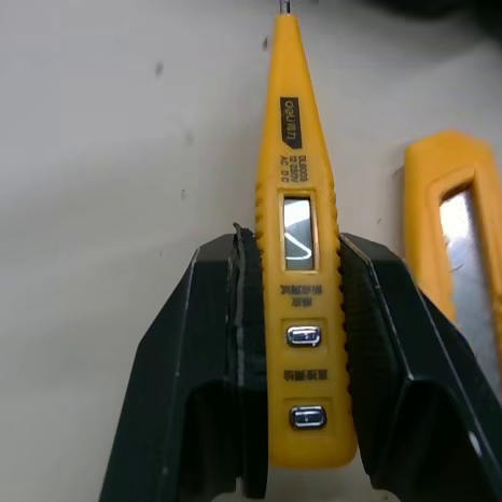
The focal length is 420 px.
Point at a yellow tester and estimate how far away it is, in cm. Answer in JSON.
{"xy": [296, 231], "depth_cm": 8.6}
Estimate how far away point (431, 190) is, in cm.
10.3
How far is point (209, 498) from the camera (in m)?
0.062
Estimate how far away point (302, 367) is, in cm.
7.7
